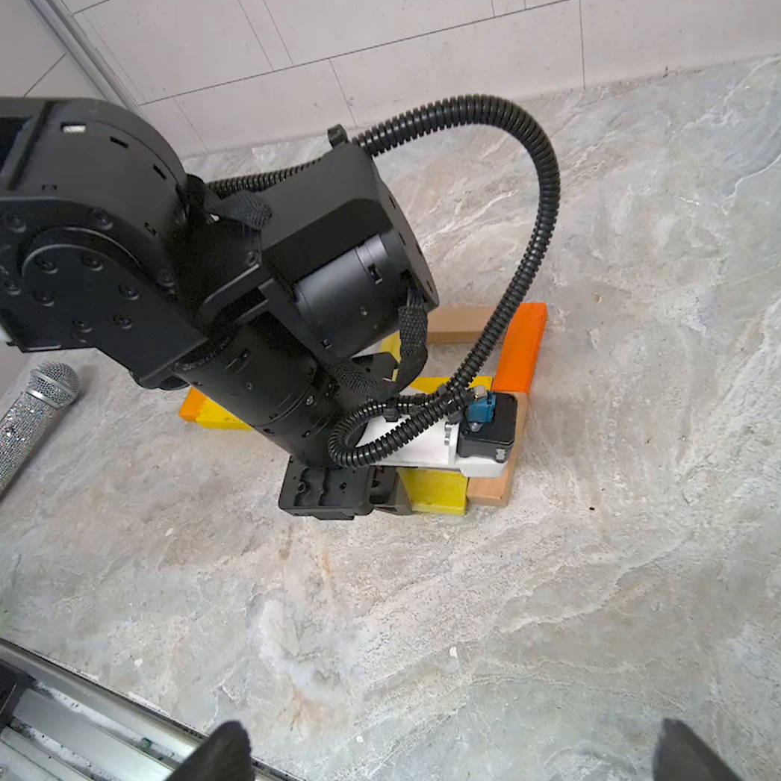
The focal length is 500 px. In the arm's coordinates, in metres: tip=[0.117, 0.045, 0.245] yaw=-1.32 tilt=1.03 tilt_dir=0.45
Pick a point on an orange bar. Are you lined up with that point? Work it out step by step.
Orange bar: pixel (523, 352)
Going straight down, the gripper lands at: (572, 768)
Gap right in the picture ≈ -0.007 m
Gap up in the picture ≈ 0.283 m
Picture right, in the arm's axes = (cos(yaw), sin(yaw)) = (cos(-1.32), sin(-1.32)) = (0.248, -0.969)
Picture up, in the arm's axes = (-sin(yaw), cos(yaw)) = (0.969, 0.248)
Move = gap right × picture right + gap up × picture up = -0.007 × (0.248, -0.969) + 0.283 × (0.969, 0.248) = (0.272, 0.077) m
New position = tip + move = (0.117, 0.045) + (0.272, 0.077) = (0.389, 0.122) m
Length of the move = √(0.272² + 0.077²) = 0.283 m
Lined up (within 0.02 m)? 0.283 ≥ 0.02, so no
